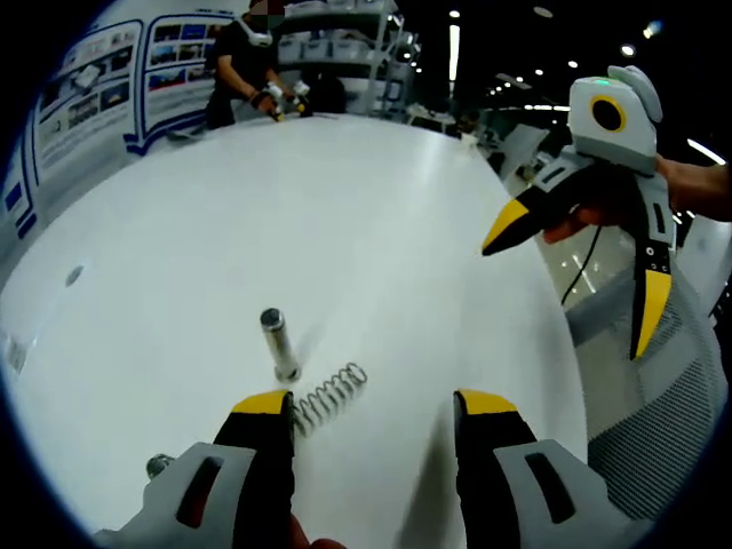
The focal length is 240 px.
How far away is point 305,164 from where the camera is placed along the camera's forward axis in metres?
0.42

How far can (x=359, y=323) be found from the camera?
0.18 metres

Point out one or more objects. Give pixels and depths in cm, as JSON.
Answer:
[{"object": "metal pin", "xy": [276, 341], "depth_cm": 10.4}, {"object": "spring", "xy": [329, 395], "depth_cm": 13.1}]

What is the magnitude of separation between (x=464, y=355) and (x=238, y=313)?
0.17 m

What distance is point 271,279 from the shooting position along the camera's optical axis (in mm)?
192

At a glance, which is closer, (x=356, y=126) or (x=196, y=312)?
(x=196, y=312)

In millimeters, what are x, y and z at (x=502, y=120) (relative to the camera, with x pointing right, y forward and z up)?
(3276, 4381, 3945)

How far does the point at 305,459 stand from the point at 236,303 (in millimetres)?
124

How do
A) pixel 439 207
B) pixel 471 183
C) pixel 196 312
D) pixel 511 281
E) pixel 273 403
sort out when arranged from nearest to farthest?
pixel 273 403
pixel 196 312
pixel 511 281
pixel 439 207
pixel 471 183

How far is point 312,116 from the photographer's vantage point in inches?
42.73

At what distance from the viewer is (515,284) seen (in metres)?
0.24

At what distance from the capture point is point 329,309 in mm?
180

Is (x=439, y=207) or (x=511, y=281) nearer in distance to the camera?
(x=511, y=281)

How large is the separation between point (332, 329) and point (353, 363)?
0.097 feet

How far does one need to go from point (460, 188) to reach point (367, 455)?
484mm

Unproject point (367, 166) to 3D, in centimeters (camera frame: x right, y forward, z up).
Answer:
(-0.5, 45.1, 22.9)

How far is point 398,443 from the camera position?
0.378ft

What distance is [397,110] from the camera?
288.0 centimetres
